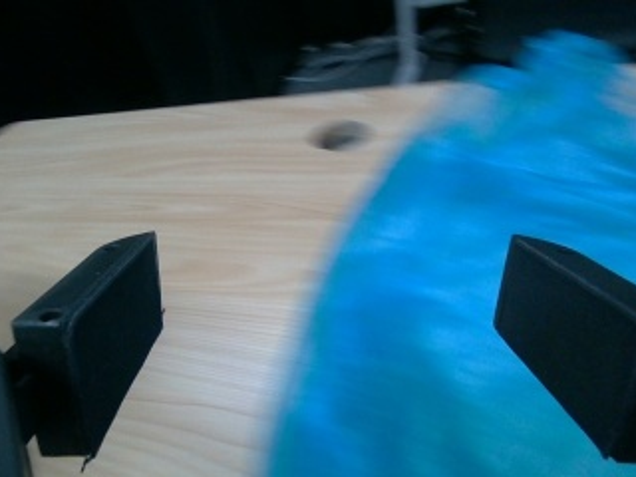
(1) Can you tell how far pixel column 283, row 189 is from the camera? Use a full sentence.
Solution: Relative to the camera, pixel column 283, row 189 sits at a depth of 35.1 centimetres.
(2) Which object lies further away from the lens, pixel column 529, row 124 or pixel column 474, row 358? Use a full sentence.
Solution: Depth comparison of pixel column 529, row 124 and pixel column 474, row 358: the farther is pixel column 529, row 124.
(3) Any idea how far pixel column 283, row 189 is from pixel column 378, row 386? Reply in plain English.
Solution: Straight-line distance, pixel column 283, row 189 to pixel column 378, row 386: 19.0 centimetres.
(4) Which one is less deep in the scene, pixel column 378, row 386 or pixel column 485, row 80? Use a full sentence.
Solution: From the camera's viewpoint, the closer of pixel column 378, row 386 and pixel column 485, row 80 is pixel column 378, row 386.
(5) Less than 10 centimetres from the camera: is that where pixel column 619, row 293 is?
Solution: Yes.
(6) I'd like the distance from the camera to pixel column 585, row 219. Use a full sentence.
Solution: The image puts pixel column 585, row 219 at a depth of 26.0 centimetres.
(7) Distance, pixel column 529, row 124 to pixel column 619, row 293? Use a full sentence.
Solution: The vector from pixel column 529, row 124 to pixel column 619, row 293 has a length of 29.3 centimetres.
